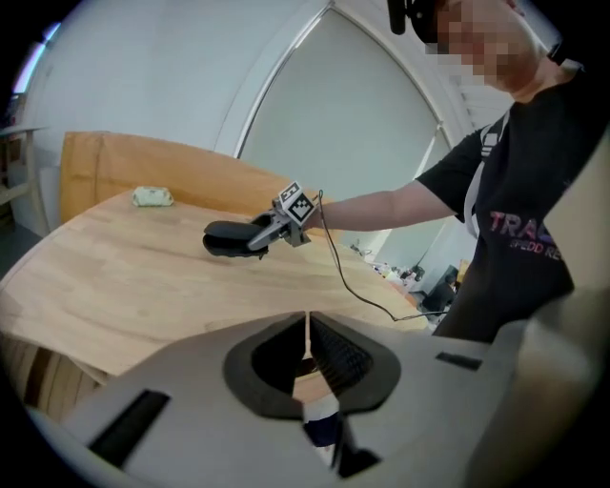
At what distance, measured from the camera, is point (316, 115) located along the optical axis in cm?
78.3

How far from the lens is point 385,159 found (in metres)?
1.13

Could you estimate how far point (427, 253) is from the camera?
2.33m

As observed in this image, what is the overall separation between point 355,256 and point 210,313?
2.844ft

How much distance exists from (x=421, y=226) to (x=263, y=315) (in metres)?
2.53

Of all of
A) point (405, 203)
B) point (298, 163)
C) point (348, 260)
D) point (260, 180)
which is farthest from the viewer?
point (298, 163)

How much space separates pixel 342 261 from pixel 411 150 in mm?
1508

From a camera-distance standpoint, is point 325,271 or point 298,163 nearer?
point 325,271

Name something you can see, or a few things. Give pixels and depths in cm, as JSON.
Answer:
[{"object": "case", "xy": [227, 239], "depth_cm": 31.6}]

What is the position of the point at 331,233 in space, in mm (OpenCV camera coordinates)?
(190, -76, 1016)

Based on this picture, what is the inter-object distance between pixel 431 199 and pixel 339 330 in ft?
1.14

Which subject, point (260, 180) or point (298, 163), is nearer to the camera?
point (260, 180)

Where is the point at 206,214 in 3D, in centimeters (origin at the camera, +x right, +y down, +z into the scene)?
(-43.8, -12.8, 56.3)

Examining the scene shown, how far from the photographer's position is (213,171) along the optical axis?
1.879 ft

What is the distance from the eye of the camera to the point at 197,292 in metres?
0.26

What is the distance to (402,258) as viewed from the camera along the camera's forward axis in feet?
6.89

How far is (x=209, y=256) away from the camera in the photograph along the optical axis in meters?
0.36

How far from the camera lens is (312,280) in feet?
1.60
